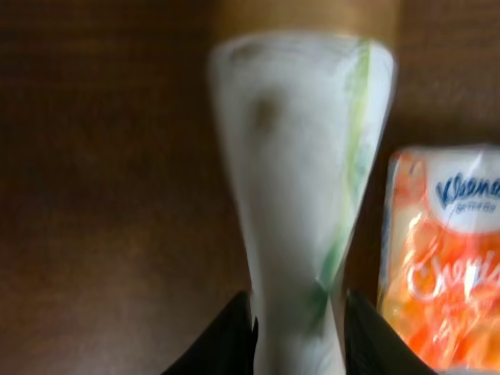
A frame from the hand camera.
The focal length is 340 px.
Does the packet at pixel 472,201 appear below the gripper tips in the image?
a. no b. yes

a.

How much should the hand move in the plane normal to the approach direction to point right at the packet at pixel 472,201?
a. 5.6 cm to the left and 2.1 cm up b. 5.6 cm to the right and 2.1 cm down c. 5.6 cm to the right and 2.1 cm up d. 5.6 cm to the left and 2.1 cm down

c.

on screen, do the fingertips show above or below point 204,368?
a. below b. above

b.

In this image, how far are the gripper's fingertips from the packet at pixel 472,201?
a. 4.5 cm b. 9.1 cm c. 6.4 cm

c.

